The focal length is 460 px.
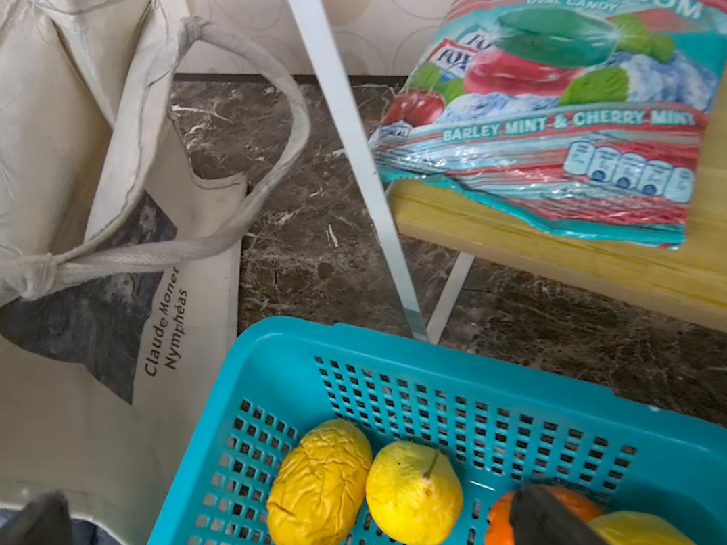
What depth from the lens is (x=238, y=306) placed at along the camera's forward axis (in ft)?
1.38

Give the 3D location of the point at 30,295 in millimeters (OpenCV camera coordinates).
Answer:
(-134, 9, 164)

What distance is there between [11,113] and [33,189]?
0.161ft

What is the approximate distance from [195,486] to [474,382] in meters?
0.16

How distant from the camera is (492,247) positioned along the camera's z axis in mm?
210

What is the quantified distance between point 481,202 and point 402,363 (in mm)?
95

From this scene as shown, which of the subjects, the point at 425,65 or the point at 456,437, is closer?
the point at 425,65

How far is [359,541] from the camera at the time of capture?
0.31 m

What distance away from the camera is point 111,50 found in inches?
11.34

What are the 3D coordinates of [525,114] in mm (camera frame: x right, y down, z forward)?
(65, -62, 199)

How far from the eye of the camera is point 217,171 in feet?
1.69

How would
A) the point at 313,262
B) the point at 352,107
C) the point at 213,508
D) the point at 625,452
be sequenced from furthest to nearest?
the point at 313,262 → the point at 213,508 → the point at 625,452 → the point at 352,107

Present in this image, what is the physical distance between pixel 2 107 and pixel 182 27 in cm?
13.4

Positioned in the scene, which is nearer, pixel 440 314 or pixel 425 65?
pixel 425 65

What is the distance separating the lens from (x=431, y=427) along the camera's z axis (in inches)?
11.47

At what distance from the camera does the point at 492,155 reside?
0.20m

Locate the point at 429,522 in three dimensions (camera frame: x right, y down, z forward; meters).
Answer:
(0.034, 0.130, 0.267)

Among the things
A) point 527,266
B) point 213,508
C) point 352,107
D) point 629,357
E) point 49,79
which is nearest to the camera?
point 352,107

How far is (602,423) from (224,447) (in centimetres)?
19.5

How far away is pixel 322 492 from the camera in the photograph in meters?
0.28

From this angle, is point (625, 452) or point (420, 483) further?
point (420, 483)

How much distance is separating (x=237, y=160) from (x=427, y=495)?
0.40 m

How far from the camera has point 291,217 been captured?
18.05 inches
